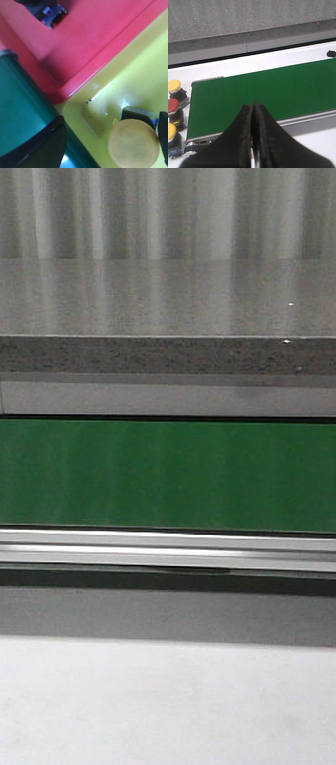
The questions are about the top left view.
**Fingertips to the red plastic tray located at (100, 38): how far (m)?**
0.124

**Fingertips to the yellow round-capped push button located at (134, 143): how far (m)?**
0.016

